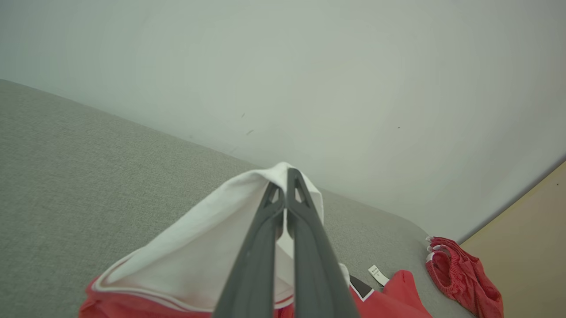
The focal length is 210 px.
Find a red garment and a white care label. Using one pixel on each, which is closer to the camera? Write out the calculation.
Red garment: at (454, 268), depth ~ 39.1 cm
White care label: at (380, 277), depth ~ 32.5 cm
Depths: 32.5 < 39.1
Closer: white care label
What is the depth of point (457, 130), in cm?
63.6
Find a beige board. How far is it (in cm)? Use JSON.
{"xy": [518, 244], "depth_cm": 87.8}
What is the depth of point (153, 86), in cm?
40.7
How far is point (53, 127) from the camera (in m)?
0.234
